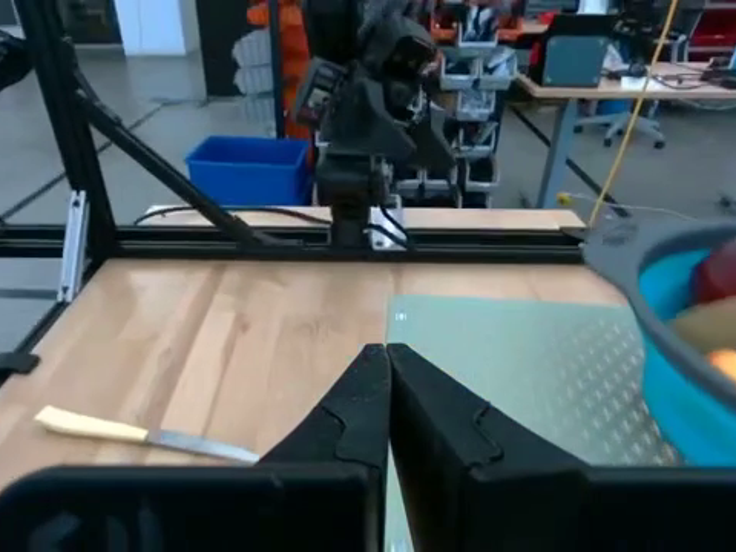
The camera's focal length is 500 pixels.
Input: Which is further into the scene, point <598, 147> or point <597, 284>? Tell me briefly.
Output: Point <598, 147> is further.
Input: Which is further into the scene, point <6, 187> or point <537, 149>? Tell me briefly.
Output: Point <537, 149> is further.
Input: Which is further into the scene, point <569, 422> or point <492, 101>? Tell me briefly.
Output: Point <492, 101> is further.
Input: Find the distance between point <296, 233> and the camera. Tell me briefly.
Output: Somewhere near 74 centimetres.
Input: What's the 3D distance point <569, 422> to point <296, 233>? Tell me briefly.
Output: It comes to 53 centimetres.
